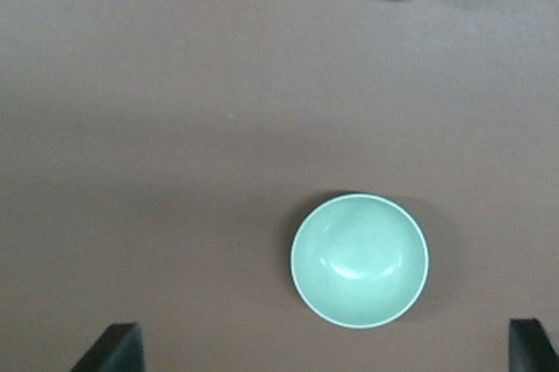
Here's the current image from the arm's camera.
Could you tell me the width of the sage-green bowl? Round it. approx. 14 cm
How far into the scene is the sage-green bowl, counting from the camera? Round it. approx. 65 cm
